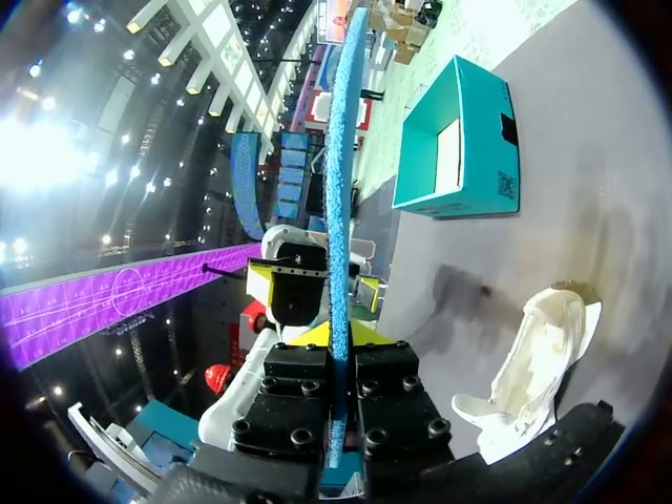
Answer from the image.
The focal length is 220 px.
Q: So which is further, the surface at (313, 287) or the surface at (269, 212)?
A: The surface at (269, 212).
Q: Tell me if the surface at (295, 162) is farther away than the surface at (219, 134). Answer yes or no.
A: Yes.
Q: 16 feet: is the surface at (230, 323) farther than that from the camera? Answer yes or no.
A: Yes.
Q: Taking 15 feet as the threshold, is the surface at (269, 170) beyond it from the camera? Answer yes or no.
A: Yes.
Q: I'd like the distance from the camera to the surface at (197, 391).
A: 18.9 feet.
